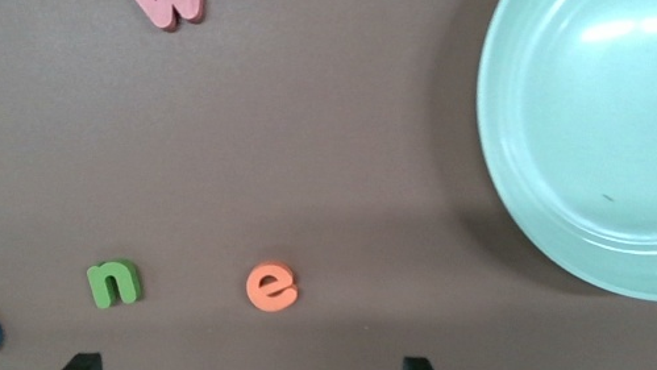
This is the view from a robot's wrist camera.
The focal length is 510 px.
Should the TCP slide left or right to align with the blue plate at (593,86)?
Easy: right.
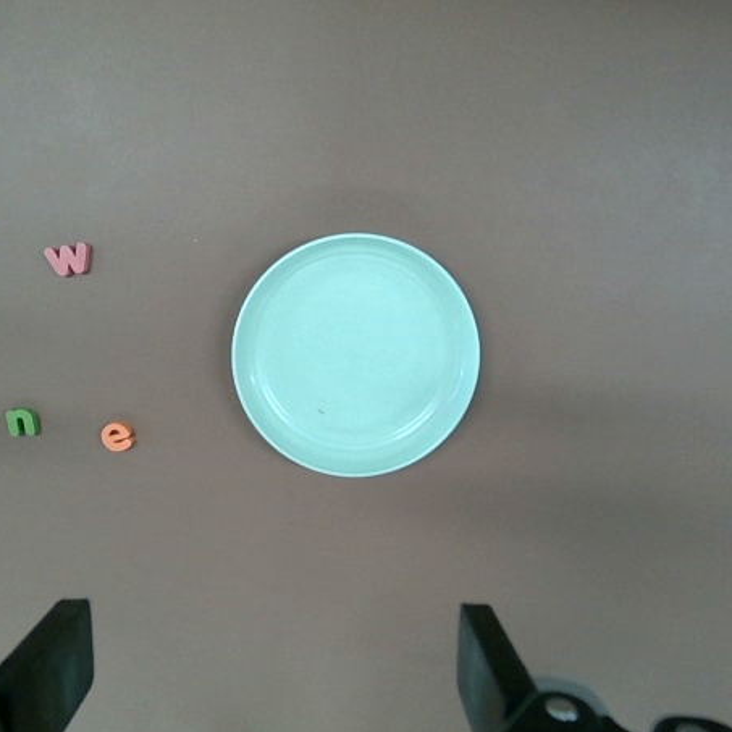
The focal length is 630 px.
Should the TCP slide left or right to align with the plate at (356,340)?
Easy: right.
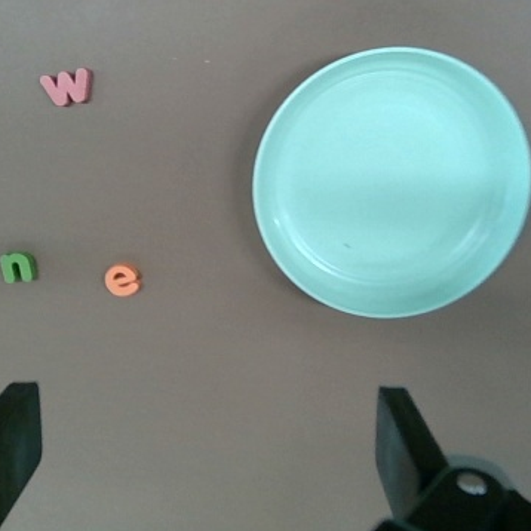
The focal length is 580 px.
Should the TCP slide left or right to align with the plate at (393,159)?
Easy: right.
